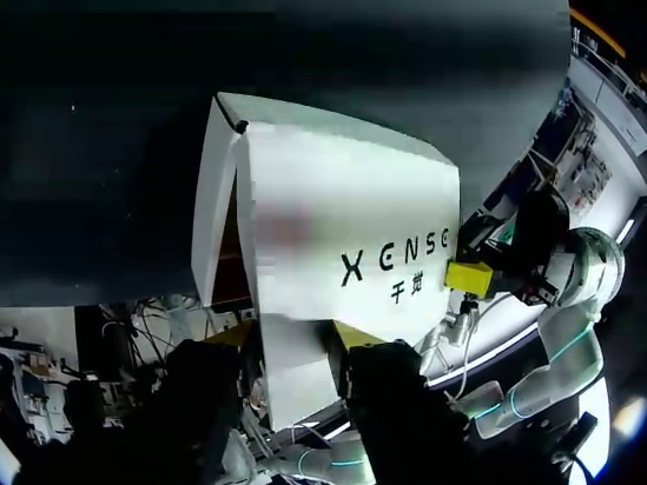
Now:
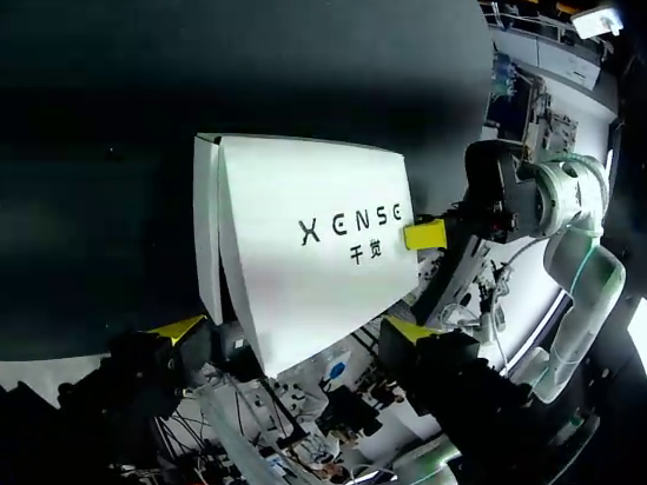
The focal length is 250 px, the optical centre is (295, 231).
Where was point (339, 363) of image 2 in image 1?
hidden
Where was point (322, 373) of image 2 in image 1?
hidden
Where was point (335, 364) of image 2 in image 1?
hidden
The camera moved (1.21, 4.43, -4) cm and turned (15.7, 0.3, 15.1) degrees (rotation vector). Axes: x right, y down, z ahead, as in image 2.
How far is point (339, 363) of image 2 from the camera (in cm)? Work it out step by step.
In image 1: hidden, so can't triangulate
Estimated depth ≈ 236.5 cm
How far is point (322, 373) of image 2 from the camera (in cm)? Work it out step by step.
In image 1: hidden, so can't triangulate
Estimated depth ≈ 234.8 cm
